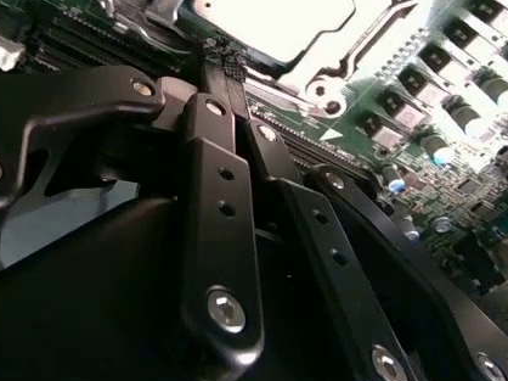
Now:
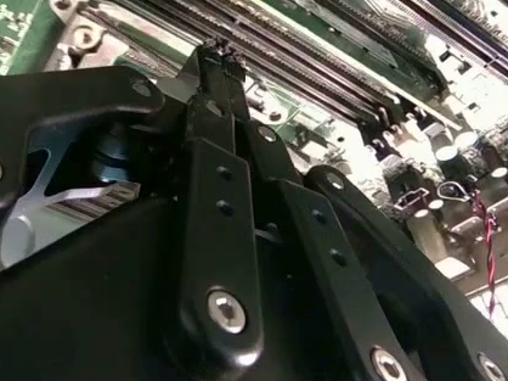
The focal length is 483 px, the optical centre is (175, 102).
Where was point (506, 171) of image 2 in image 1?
out of view
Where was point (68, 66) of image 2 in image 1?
out of view
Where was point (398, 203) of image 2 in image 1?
out of view
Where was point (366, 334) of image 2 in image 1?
on the gripper
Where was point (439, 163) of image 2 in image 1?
out of view
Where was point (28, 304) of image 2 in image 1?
on the gripper
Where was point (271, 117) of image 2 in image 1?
out of view
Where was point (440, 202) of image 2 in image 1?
out of view
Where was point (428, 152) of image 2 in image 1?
out of view
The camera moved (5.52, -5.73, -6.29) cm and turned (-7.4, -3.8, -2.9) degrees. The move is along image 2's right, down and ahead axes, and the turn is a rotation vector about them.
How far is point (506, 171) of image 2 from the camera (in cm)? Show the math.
In image 1: out of view, so can't triangulate
Depth ≈ 19.4 cm
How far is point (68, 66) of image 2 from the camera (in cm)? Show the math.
In image 1: out of view, so can't triangulate
Depth ≈ 17.9 cm
